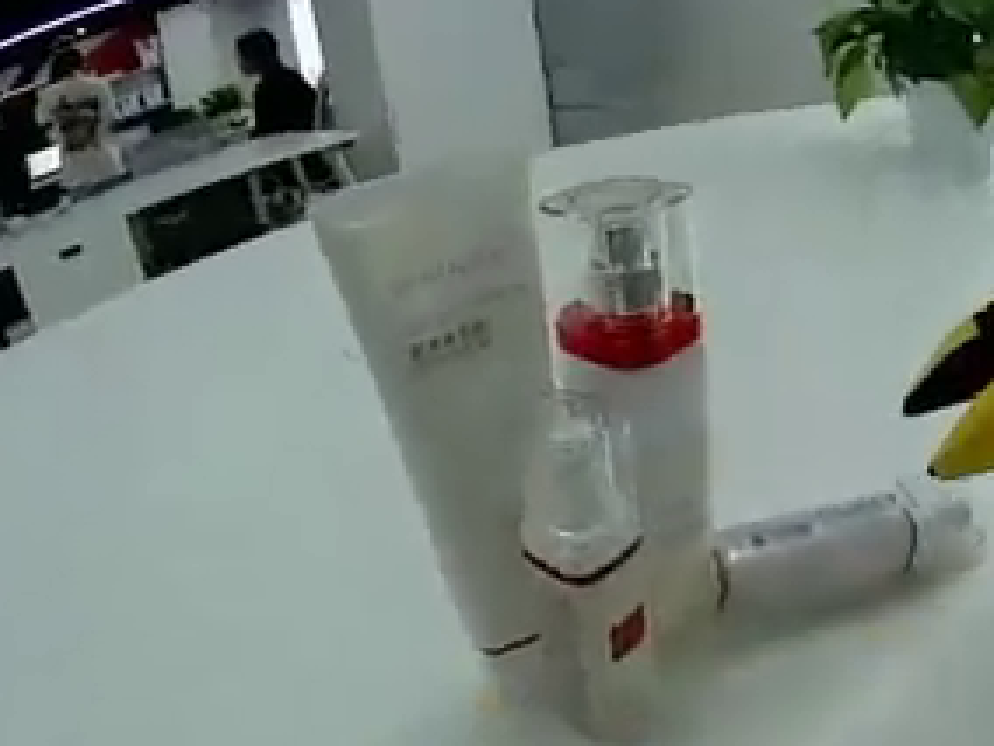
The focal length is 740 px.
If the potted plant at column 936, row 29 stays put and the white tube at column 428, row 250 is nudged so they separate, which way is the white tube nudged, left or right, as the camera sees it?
Left

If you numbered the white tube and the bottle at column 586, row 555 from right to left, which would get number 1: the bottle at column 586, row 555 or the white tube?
The bottle

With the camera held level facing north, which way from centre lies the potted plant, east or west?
East

